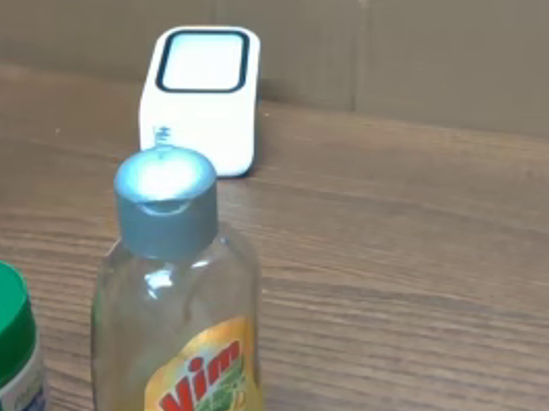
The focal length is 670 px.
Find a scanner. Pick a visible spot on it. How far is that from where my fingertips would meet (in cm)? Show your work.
Where the fingertips would meet: at (288, 379), depth ≈ 9.5 cm
Scanner: at (203, 98), depth ≈ 52.0 cm
Ahead = object depth − fingertip depth = 52.0 − 9.5 = 42.5 cm
Right of the fingertips ≈ -6.7 cm
Down from the fingertips ≈ -6.2 cm
Total distance = √(ahead² + right² + down²) = √(42.5² + (-6.7)² + (-6.2)²) = 43.5 cm
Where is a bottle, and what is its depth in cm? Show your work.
Pixel: (182, 343)
Edges: (91, 323), (258, 317)
Size in the image = √((258 − 91)² + (323 − 317)²) = 167 px
Physical size ≈ 5.5 cm
Distance from the camera = focal length × physical size ÷ size in the image = 670 × 5.5 ÷ 167 = 22.1 cm
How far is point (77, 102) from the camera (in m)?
0.67
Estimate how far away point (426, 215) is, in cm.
48.3
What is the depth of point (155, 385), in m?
0.21
